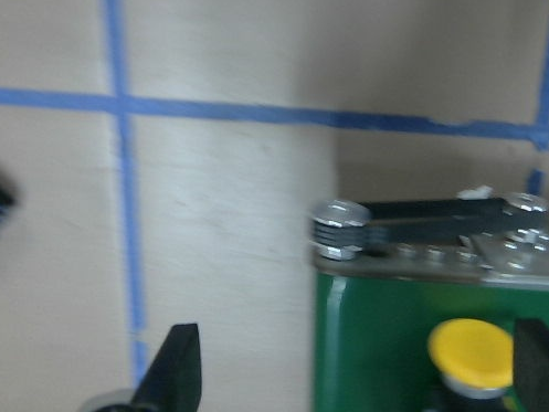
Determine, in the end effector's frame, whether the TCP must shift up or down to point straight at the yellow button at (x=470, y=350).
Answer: down
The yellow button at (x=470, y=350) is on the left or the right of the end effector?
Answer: right
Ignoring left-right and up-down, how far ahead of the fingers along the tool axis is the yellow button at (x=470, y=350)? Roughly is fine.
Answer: 7 cm
